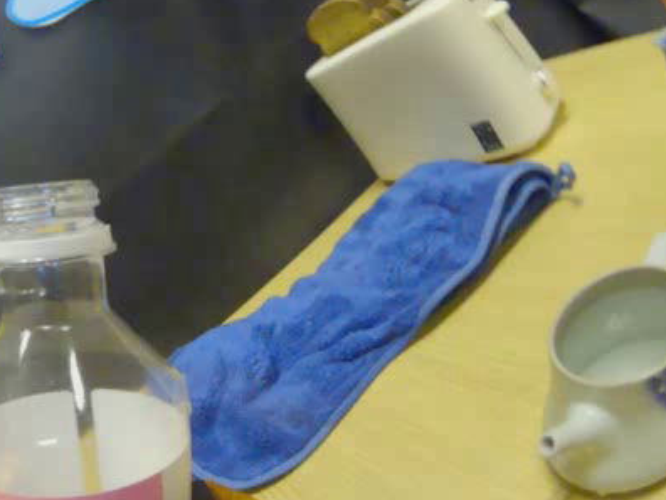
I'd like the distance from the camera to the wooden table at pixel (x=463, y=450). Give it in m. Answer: 0.257 m
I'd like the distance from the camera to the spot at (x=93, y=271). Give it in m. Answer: 0.099 m
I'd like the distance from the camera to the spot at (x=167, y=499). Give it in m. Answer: 0.099 m
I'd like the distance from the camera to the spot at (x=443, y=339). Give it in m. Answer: 0.349 m
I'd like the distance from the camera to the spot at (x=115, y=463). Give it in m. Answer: 0.089 m
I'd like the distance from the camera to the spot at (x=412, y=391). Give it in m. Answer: 0.317 m
